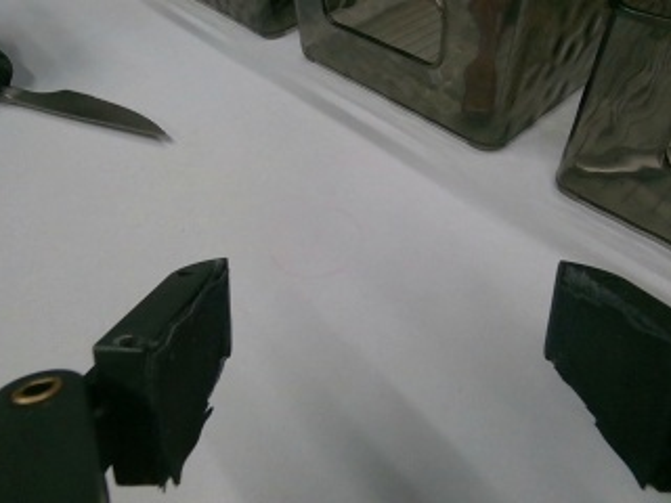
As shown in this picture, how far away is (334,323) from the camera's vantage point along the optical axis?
0.163 meters

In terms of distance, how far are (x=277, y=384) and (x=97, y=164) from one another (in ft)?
0.538

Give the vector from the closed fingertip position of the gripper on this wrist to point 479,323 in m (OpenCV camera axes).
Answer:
(0.039, 0.019, 0.045)

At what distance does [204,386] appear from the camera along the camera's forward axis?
0.082 m

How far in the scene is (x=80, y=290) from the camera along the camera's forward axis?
187mm

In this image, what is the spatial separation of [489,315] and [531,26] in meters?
0.113

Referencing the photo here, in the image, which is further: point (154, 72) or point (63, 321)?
point (154, 72)

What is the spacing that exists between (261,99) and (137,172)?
8.1 cm

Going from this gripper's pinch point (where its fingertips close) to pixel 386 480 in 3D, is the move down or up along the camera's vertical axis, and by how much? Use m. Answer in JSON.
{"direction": "down", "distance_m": 0.059}

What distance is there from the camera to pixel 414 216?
0.192 m

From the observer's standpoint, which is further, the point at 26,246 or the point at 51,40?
the point at 51,40

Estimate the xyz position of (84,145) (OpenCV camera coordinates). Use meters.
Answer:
(-0.137, -0.058, 0.251)

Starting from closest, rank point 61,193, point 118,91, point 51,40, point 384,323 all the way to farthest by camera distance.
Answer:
1. point 384,323
2. point 61,193
3. point 118,91
4. point 51,40

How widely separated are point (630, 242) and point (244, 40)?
0.871ft

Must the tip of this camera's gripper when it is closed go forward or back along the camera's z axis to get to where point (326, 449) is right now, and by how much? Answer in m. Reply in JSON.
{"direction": "forward", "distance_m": 0.024}

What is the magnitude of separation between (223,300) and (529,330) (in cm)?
10.9

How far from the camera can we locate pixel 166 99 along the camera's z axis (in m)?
0.274

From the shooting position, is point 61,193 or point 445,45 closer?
point 445,45

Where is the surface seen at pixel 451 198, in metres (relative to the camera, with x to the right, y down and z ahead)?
(0.051, -0.023, 0.197)

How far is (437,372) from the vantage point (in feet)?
0.485

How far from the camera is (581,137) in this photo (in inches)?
6.86

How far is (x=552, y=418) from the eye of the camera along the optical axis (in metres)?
0.134

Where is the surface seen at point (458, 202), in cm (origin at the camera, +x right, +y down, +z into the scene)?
(5.3, -2.1, 19.5)

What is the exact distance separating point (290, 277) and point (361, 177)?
6.3 cm

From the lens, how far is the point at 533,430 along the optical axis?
133 millimetres

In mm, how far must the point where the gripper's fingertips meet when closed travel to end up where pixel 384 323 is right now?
53

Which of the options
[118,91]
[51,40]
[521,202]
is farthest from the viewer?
[51,40]
